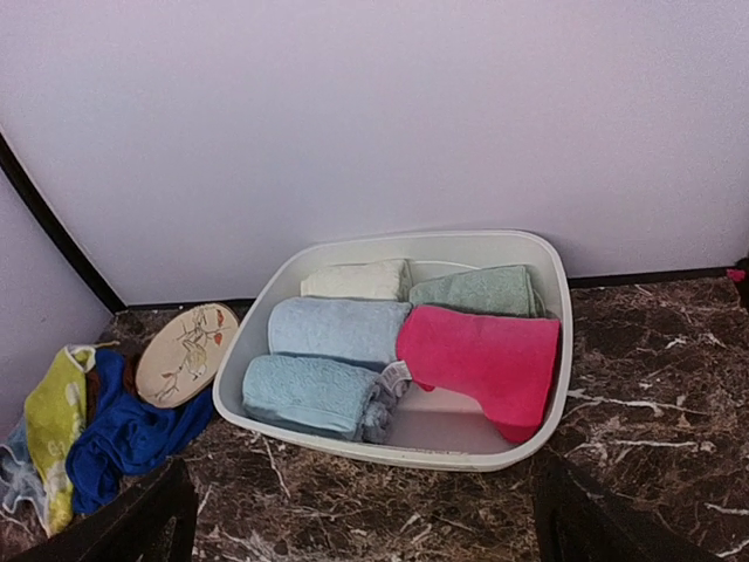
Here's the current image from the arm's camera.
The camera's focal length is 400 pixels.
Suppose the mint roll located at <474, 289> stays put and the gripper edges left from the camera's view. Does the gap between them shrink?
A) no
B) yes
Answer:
A)
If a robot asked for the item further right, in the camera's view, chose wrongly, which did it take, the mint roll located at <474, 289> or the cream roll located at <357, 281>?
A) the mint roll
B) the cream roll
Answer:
B)
